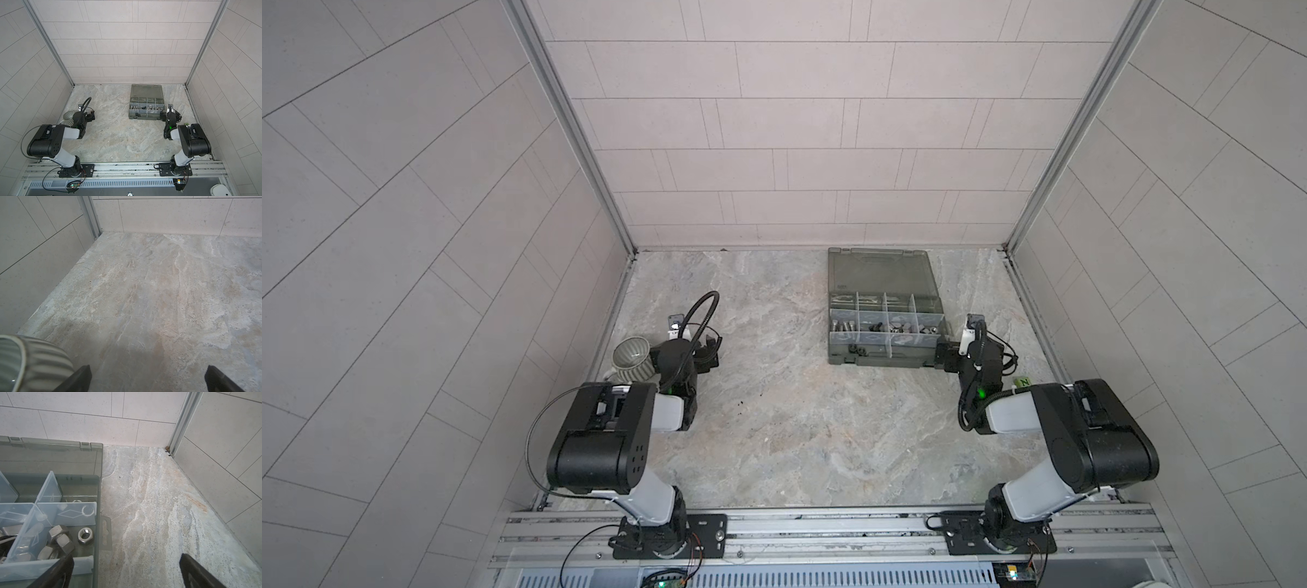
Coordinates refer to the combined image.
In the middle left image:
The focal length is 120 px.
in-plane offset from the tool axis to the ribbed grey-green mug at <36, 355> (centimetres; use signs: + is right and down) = [-8.9, -0.8]
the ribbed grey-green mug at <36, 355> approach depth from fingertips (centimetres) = 0.8
